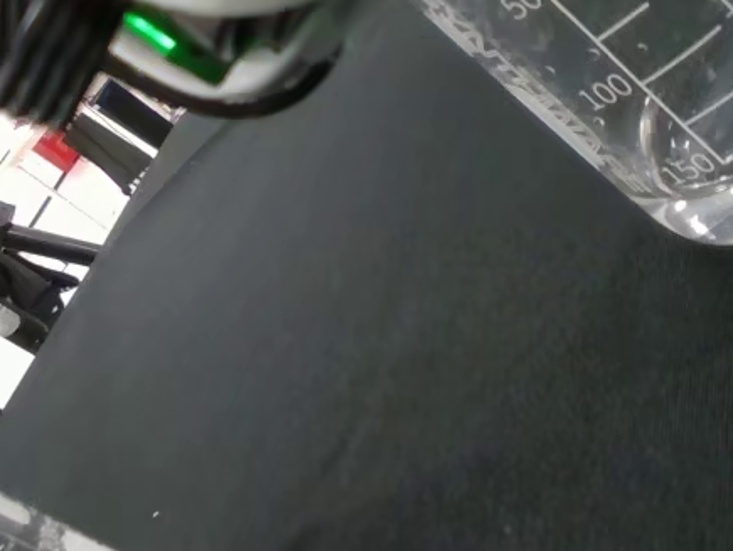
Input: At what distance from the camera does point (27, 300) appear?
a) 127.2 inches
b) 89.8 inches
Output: a
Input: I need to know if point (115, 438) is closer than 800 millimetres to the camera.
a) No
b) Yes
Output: b
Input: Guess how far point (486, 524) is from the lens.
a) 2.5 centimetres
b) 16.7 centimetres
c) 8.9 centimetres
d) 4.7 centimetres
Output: b
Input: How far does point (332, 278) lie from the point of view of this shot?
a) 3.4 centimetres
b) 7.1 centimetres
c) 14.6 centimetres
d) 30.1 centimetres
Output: d
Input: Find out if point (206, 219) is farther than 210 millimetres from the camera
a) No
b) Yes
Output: b
